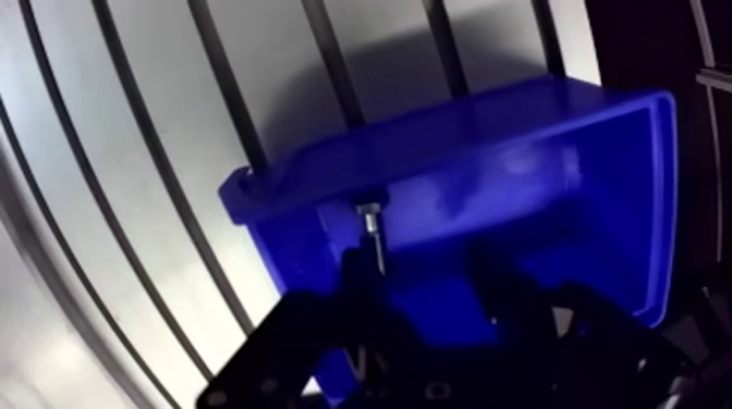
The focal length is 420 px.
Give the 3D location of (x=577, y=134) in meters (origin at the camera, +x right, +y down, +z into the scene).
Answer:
(0.109, -0.036, 0.177)

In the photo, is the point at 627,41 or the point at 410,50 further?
the point at 627,41

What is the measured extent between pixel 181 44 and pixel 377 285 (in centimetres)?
14.0

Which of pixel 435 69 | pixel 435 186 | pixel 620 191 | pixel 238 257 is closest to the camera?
pixel 620 191

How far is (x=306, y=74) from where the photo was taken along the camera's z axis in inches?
7.07

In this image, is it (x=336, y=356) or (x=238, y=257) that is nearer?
(x=336, y=356)

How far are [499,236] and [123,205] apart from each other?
20.3 cm

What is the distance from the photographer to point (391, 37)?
171mm

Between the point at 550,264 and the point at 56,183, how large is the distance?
279 millimetres

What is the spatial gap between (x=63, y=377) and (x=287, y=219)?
0.26 metres

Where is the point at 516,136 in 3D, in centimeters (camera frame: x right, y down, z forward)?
(4.9, -2.1, 11.5)

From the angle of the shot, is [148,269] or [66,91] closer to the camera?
[66,91]

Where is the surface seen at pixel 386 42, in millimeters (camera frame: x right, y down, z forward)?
(16, -73, 173)

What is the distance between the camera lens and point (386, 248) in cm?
20.8

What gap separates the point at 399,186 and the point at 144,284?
0.16 m

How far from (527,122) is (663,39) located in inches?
51.92

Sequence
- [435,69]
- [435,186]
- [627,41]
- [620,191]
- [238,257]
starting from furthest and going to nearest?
[627,41]
[238,257]
[435,186]
[435,69]
[620,191]

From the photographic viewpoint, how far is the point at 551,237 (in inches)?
7.93

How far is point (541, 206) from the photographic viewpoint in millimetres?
199

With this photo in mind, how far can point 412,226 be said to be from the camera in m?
0.21

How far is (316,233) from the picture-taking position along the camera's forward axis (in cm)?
20.2

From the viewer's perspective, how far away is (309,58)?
0.18m

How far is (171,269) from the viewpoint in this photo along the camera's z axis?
22.4 centimetres
